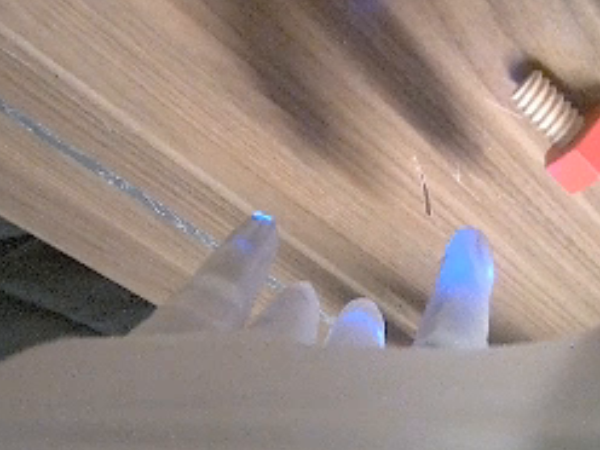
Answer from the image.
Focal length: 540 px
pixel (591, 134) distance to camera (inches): 5.9
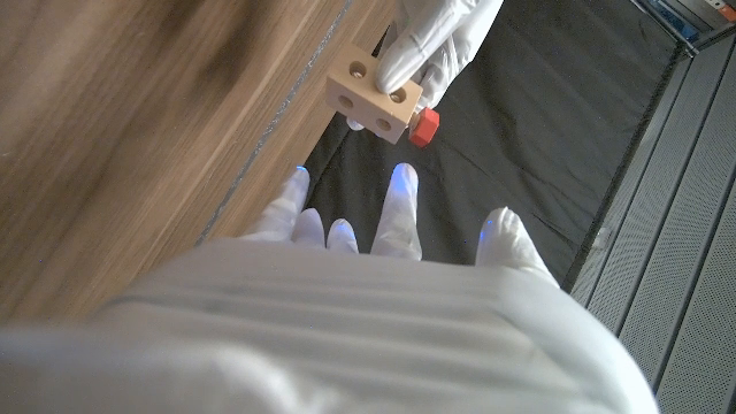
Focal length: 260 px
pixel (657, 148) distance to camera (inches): 60.4
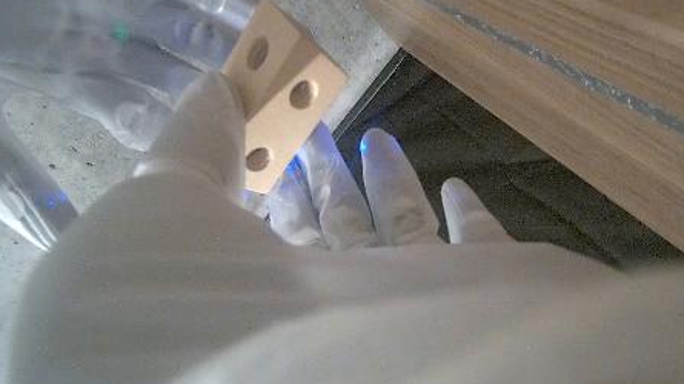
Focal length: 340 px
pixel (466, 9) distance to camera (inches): 13.8
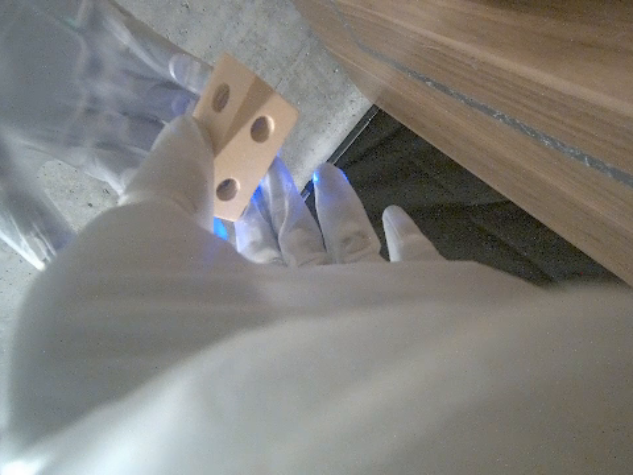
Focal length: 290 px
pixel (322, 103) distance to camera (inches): 30.5
